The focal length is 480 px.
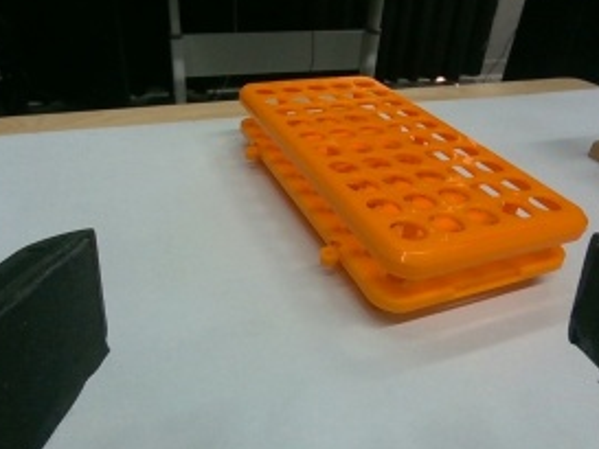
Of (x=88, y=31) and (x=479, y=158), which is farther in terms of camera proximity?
(x=88, y=31)

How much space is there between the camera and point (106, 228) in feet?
0.971

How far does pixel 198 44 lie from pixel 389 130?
1515 millimetres

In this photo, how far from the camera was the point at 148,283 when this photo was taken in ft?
0.844

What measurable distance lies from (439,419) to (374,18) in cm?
181.1

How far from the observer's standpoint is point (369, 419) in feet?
0.647

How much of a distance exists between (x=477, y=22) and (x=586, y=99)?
2.176m

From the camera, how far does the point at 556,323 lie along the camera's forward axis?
0.253m

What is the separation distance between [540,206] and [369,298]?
0.383 ft

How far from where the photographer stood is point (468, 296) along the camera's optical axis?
265mm

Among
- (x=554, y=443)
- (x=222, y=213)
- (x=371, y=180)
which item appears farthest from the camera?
(x=222, y=213)

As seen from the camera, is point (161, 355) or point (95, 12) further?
point (95, 12)

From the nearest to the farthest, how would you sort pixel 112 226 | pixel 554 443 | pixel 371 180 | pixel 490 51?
pixel 554 443
pixel 371 180
pixel 112 226
pixel 490 51

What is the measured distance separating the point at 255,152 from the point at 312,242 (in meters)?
0.099

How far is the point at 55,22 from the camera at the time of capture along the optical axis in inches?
63.15

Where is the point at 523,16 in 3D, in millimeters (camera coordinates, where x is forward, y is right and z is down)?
(1477, 688, -642)

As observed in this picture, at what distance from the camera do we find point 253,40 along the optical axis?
1726 millimetres

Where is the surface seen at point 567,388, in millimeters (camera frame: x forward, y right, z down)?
(217, 122, 75)

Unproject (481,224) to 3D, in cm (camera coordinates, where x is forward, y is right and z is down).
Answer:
(23.8, 9.0, 0.0)

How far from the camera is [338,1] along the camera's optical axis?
7.048 feet

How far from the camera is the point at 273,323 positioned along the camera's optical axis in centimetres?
23.9

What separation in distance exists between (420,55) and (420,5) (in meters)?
0.246

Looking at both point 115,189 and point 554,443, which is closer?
point 554,443
